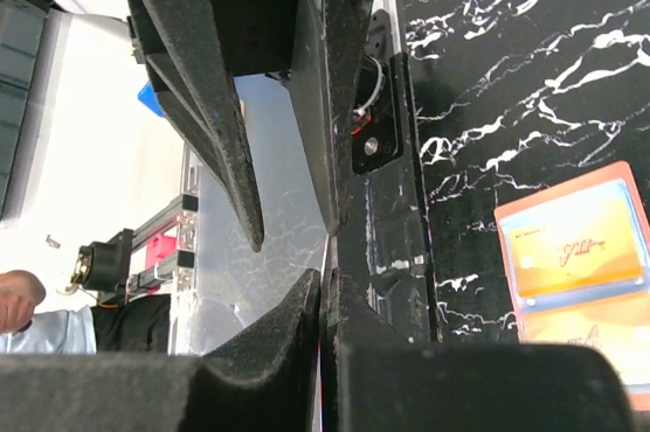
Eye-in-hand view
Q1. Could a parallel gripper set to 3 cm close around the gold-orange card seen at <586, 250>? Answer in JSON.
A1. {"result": false}

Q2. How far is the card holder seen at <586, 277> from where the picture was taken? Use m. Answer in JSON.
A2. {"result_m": 0.313}

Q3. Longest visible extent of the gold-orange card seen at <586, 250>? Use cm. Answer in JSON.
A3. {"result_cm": 8.4}

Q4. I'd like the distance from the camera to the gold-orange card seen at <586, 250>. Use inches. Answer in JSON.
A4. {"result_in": 12.5}

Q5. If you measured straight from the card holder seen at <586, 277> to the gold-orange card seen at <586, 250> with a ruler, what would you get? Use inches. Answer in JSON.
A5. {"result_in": 0.7}

